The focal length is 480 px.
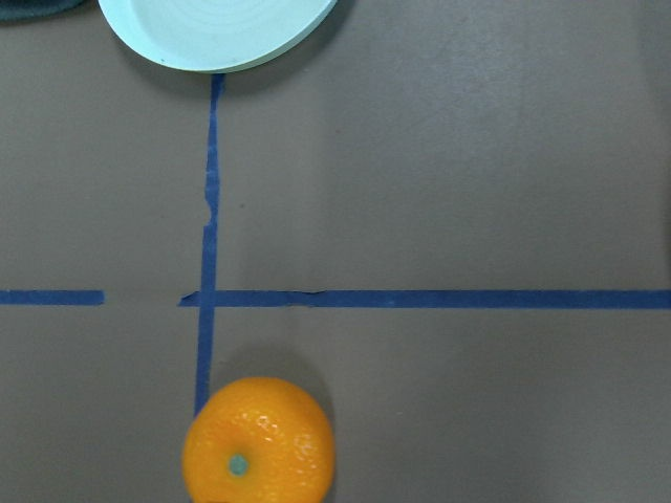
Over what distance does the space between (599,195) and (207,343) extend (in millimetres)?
236

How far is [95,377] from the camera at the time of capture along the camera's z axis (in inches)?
12.01

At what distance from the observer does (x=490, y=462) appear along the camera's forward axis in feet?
0.821

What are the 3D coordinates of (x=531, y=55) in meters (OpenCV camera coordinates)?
(0.110, -0.111, 0.275)

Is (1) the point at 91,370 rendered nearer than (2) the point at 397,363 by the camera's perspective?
No

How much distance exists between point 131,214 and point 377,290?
0.554ft

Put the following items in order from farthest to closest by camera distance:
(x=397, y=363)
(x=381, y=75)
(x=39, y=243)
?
(x=39, y=243) > (x=381, y=75) > (x=397, y=363)

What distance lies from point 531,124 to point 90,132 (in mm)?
284

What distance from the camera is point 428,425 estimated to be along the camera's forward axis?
259mm

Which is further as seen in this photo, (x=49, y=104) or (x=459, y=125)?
(x=49, y=104)

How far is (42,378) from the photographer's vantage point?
1.027 ft

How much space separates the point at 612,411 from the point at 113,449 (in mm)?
282

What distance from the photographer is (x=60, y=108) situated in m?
0.340

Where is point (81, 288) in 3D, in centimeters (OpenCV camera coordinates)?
(-16.7, 2.5, 31.6)

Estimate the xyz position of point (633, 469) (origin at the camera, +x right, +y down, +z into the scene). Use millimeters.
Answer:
(145, 108, 236)

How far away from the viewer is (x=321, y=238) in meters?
0.286

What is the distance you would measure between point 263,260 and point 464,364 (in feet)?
0.424

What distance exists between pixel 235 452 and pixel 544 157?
22.0 cm

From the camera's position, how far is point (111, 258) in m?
0.314

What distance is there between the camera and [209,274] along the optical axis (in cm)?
29.8

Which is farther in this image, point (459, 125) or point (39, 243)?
point (39, 243)

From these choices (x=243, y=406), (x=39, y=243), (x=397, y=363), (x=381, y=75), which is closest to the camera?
(x=243, y=406)

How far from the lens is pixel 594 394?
0.244m
